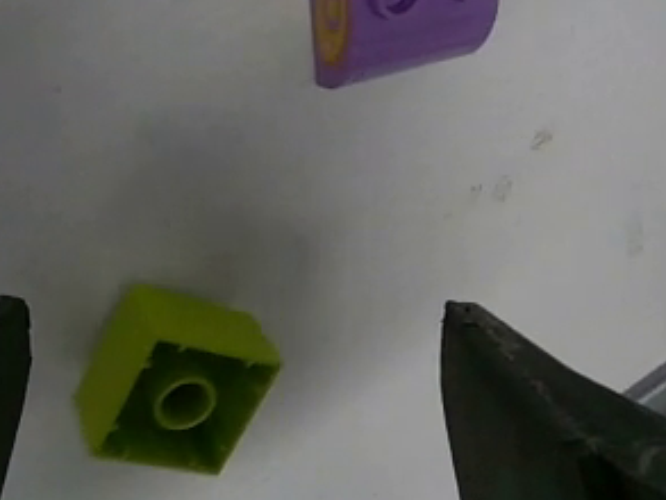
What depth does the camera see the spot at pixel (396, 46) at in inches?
6.6 inches
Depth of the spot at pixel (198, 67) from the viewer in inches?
6.7 inches
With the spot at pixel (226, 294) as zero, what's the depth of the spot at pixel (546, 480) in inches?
-4.2 inches
